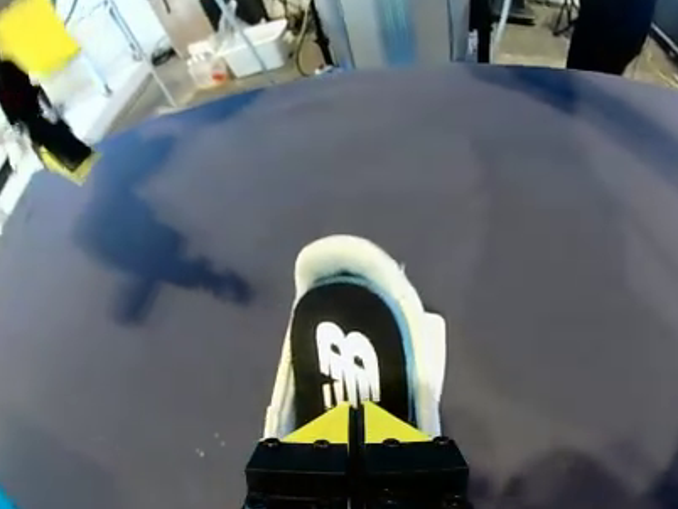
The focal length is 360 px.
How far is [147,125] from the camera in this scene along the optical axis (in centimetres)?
51.0

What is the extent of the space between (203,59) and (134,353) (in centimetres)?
230.5

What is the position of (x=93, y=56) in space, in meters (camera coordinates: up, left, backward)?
(1.764, 2.191, -2.234)

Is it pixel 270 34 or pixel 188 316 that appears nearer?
pixel 188 316

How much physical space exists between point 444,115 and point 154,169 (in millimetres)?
374

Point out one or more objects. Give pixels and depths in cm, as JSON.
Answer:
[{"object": "flat black insole", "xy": [346, 344], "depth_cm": 15.1}]

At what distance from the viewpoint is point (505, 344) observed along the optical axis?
0.22 meters

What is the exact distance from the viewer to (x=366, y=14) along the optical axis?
60.8 cm

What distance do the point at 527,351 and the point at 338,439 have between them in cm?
18.6

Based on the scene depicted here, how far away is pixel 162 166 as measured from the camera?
0.43 meters

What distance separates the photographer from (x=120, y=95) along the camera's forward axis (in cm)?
234.2

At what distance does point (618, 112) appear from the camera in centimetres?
30.5

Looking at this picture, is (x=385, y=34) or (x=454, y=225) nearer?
(x=454, y=225)

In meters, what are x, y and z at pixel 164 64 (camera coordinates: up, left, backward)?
(1.785, 1.655, -2.721)

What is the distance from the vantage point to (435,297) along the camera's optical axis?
255mm

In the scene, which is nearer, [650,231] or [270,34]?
[650,231]

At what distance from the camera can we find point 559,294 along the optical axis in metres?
0.23

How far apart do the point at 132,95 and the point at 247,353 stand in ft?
10.27
